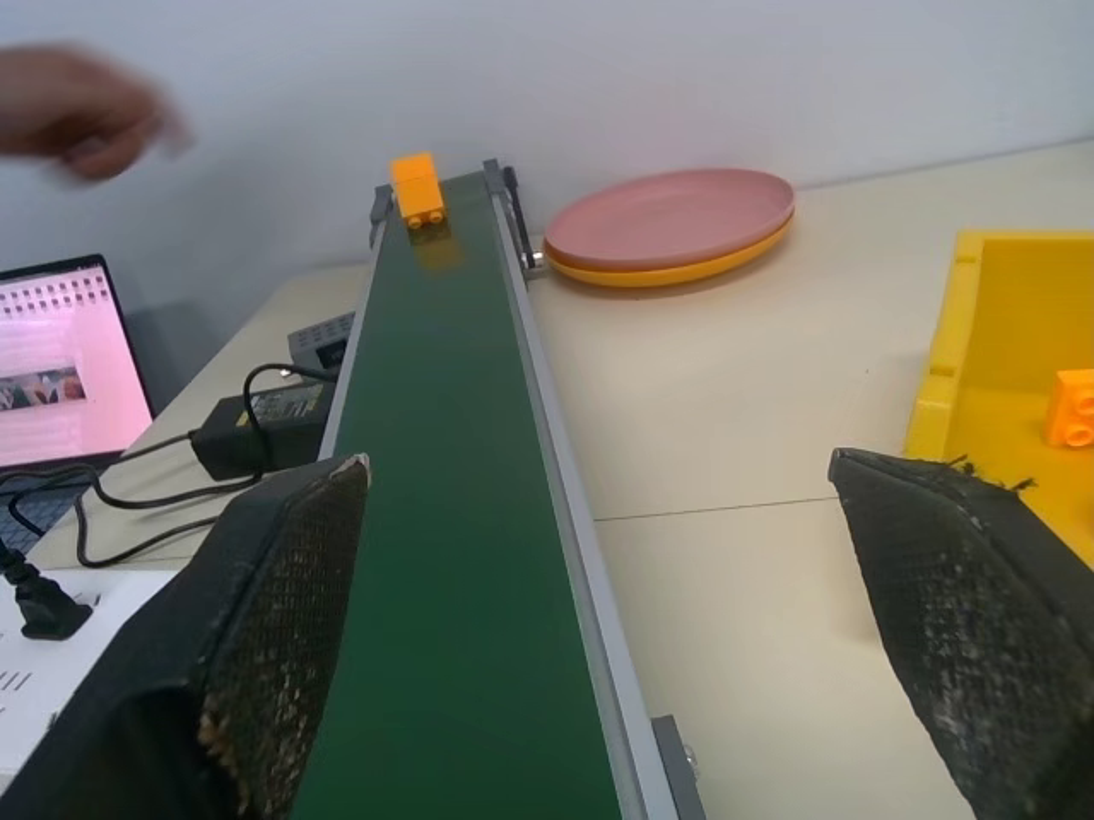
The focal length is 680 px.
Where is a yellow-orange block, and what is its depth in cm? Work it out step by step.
Location: (1069, 422)
Edge pixels: (1069, 371), (1069, 446)
Span in the image = 446 − 371 = 75 px
Real span ≈ 3.4 cm
Distance = focal length × real span / span in the image = 680 × 3.4 / 75 = 30.8 cm
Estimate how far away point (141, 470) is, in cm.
45.9
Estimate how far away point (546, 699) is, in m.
0.17
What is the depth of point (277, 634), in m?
0.07
